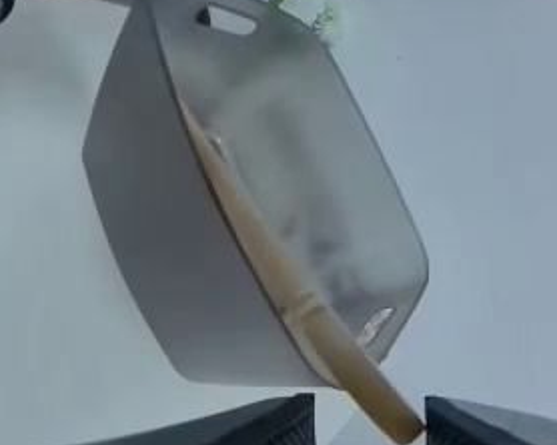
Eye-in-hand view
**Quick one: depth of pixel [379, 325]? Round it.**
Roughly 28 centimetres

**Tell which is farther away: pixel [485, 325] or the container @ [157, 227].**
Pixel [485, 325]

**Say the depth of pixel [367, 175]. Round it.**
Roughly 38 centimetres

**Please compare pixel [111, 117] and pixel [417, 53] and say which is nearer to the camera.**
Pixel [111, 117]

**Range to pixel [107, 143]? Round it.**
Roughly 29 centimetres

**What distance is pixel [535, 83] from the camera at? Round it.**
Roughly 32 centimetres

